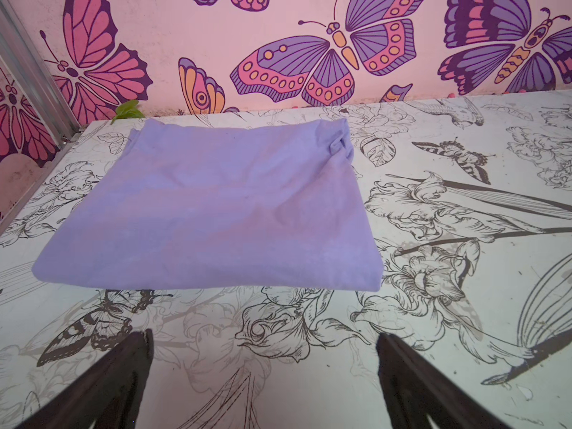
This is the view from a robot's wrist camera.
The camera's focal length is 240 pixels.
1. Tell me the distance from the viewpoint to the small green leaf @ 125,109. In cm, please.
37.3 cm
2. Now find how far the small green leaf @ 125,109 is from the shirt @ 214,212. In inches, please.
12.0 in
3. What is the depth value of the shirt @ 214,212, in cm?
20.9 cm
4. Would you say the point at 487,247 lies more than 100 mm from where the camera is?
yes
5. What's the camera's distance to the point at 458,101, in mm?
424 mm
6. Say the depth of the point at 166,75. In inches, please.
14.4 in
